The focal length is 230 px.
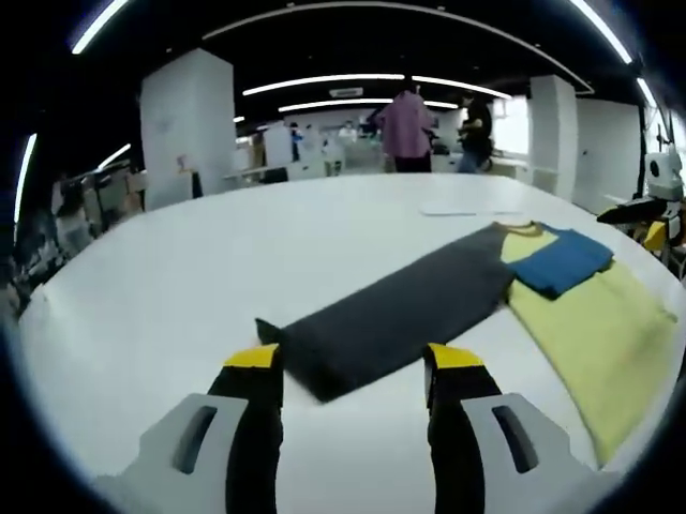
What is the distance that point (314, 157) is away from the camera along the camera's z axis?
7.259 feet

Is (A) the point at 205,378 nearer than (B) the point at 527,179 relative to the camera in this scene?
Yes

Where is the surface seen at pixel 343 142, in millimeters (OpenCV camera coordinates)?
(-94, -1111, 2135)

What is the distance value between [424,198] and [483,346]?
0.490 metres

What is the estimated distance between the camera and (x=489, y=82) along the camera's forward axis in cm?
353.6

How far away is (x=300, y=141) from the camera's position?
7.044ft

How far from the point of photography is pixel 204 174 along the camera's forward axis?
2058 mm

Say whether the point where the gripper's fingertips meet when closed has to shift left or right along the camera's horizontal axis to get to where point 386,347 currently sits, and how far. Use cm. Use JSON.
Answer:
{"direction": "right", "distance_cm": 3.1}

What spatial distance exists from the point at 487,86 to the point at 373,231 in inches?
238.65

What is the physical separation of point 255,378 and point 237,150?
2585mm

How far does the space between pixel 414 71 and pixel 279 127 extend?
12.431ft

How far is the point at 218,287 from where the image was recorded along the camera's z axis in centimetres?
26.9

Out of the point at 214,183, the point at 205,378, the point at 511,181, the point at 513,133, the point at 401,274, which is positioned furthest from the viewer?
the point at 513,133

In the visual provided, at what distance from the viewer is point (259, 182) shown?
2770 mm

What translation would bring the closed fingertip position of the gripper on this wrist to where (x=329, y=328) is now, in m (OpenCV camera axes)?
(-0.019, 0.020, 0.078)

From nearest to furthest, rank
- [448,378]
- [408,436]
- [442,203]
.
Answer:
[448,378] → [408,436] → [442,203]

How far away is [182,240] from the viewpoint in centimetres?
45.1

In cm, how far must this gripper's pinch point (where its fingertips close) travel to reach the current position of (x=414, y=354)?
7.5

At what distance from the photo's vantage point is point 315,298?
0.806 ft

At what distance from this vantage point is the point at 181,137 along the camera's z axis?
5.836 ft

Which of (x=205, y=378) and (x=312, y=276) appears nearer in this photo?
(x=205, y=378)

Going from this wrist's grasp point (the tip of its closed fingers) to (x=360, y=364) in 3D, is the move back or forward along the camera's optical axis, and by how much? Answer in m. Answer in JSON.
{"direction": "forward", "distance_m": 0.039}

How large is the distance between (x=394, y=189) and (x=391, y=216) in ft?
0.896

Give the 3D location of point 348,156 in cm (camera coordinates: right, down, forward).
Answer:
(-4.0, -97.4, 219.2)

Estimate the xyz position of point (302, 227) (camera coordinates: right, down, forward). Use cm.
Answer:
(-9.9, -4.8, 44.2)

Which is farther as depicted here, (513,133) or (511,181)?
(513,133)

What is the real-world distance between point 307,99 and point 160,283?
609.5cm
